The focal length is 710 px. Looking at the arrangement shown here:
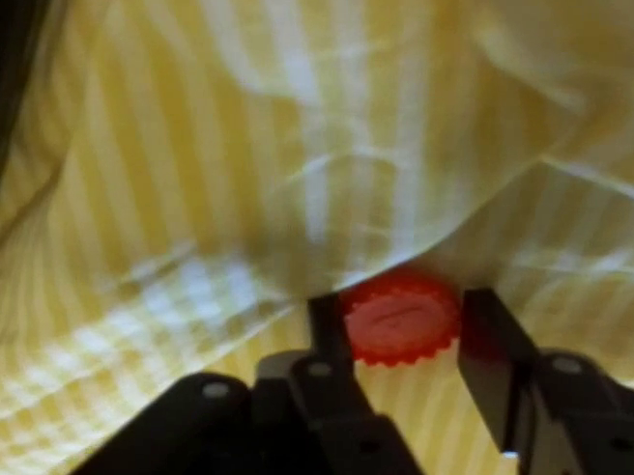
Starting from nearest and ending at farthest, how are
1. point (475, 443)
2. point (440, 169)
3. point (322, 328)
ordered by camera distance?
point (440, 169)
point (322, 328)
point (475, 443)

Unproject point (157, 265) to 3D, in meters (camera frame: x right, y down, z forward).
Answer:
(-0.028, 0.005, 0.121)

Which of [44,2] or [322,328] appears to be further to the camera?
[322,328]

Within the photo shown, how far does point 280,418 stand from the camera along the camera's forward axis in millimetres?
119

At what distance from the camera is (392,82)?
0.090 meters

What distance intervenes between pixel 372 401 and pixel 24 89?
12.0cm

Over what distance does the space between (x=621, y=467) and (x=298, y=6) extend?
0.071 metres

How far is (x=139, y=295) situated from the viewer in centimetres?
12.6

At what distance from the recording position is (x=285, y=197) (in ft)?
0.374

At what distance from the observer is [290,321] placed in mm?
163

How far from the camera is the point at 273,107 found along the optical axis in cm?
10.1

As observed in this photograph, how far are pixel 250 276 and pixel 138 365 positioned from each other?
0.141ft

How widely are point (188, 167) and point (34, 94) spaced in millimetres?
49

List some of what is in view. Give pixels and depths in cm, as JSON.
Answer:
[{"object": "red token", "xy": [401, 320], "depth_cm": 16.1}]

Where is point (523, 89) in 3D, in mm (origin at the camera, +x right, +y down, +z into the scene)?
(27, -19, 94)

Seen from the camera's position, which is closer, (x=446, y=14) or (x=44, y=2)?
(x=446, y=14)

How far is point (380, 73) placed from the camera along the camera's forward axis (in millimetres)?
90

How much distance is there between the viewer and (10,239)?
16.3 centimetres
